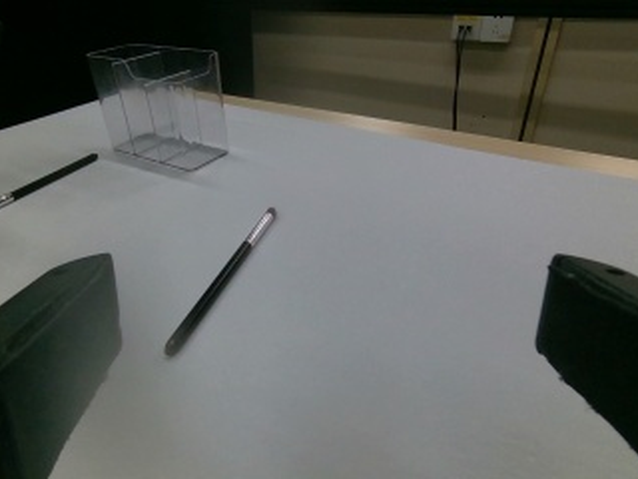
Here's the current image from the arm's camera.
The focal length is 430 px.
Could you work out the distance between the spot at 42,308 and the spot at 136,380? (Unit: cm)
Roughly 16.5 cm.
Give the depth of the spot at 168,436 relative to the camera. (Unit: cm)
Roughly 18.5 cm.
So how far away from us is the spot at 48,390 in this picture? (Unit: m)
Roughly 0.062 m.
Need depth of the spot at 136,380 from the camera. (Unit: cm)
Roughly 21.0 cm.
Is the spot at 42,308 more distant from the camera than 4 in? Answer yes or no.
No.
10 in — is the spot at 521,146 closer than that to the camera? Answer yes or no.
No.
